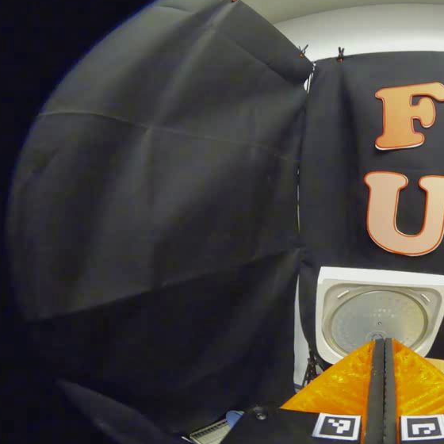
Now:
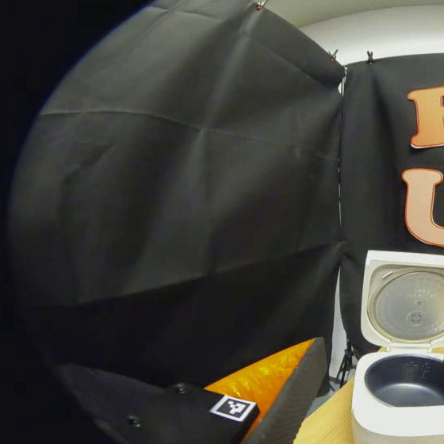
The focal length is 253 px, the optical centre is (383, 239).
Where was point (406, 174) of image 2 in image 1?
[369, 178]
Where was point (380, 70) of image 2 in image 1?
[350, 67]
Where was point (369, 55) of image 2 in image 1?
[340, 52]
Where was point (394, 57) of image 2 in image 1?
[366, 54]
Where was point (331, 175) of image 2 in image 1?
[290, 177]
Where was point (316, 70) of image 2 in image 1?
[282, 66]
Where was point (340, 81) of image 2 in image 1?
[306, 77]
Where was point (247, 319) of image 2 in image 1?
[202, 334]
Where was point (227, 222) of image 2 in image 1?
[175, 231]
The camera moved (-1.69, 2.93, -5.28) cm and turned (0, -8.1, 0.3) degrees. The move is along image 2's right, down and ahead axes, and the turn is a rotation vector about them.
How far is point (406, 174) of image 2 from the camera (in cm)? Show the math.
Same point in image 1: (369, 178)
Lens distortion: too large to triangulate
Depth ≈ 95.1 cm
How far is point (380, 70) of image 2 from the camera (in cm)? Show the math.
Same point in image 1: (350, 67)
Lens distortion: too large to triangulate
Depth ≈ 94.0 cm
